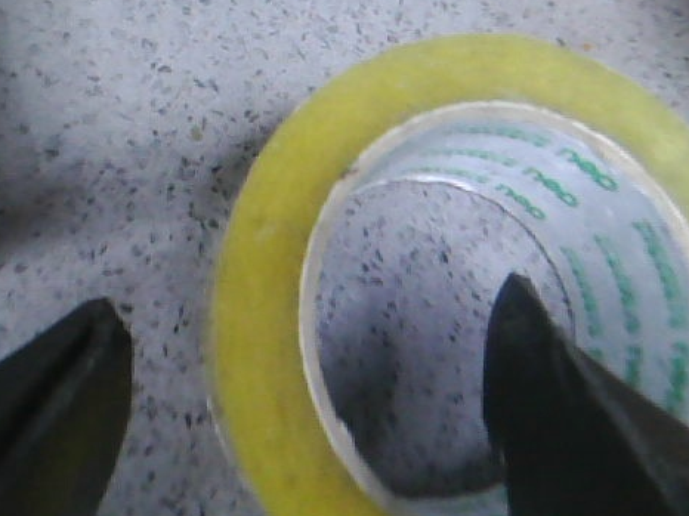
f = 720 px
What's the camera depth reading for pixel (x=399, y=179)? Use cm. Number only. 18.6
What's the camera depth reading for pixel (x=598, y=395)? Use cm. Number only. 8.7
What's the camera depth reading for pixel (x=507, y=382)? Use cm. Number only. 11.1
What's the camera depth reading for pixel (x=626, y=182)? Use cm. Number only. 14.8
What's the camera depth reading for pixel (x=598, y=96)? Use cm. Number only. 14.7
